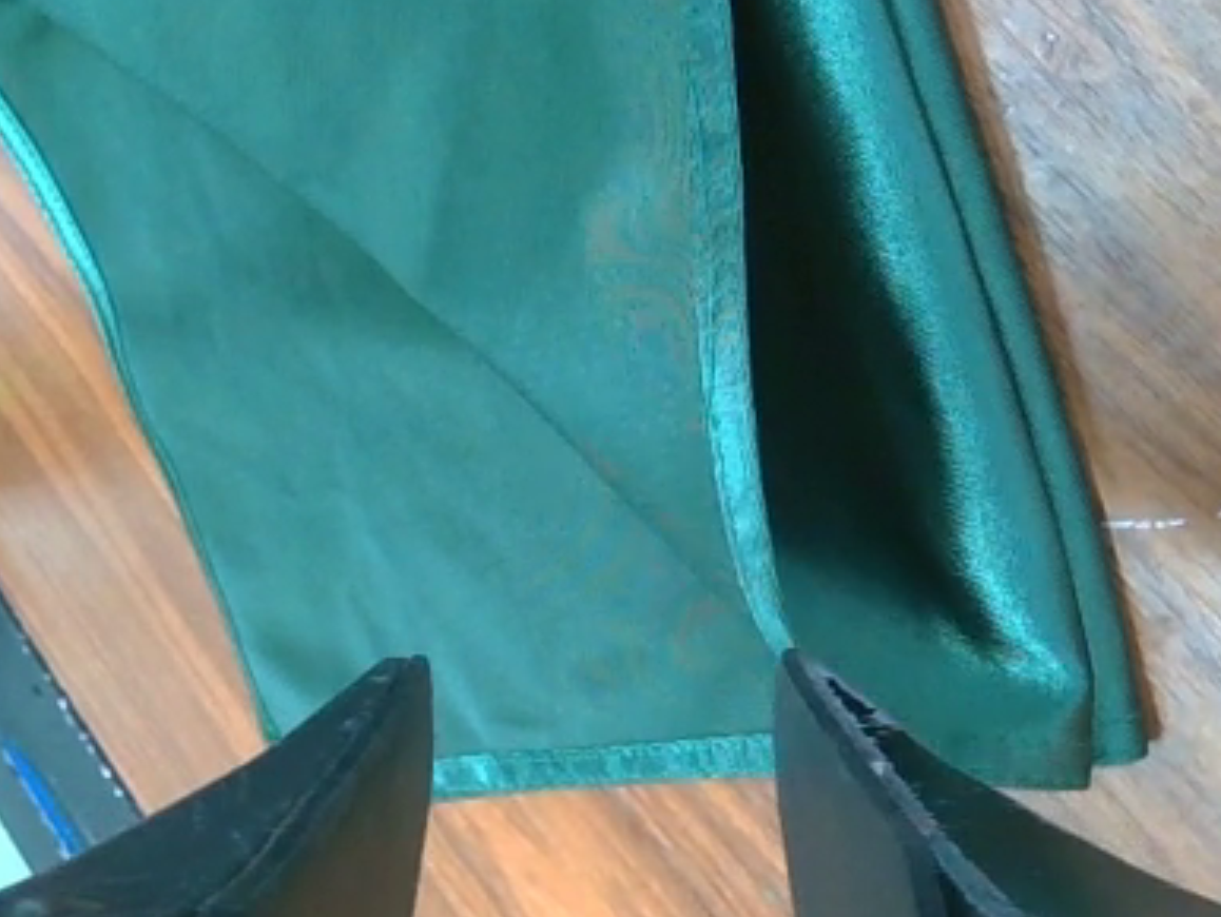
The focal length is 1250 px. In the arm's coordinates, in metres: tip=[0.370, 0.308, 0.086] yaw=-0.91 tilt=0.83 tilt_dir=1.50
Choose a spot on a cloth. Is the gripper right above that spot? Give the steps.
Cloth: pixel (482, 118)
Where the gripper would land: (843, 543)
Gap right in the image ~ -0.079 m
Gap up in the image ~ 0.060 m
Image right, in the arm's axes = (cos(yaw), sin(yaw)) = (cos(-0.91), sin(-0.91)) = (0.614, -0.790)
Image up, in the arm's axes = (-sin(yaw), cos(yaw)) = (0.790, 0.614)
Move = gap right * image right + gap up * image up = -0.079 * (0.614, -0.790) + 0.060 * (0.790, 0.614) = (-0.001, 0.099) m
Goal = tip + move = (0.370, 0.308) + (-0.001, 0.099) = (0.369, 0.407) m
Distance to move = sqrt((-0.001)**2 + 0.099**2) = 0.099 m
Lined up (within 0.02 m)? 0.099 >= 0.02, so no
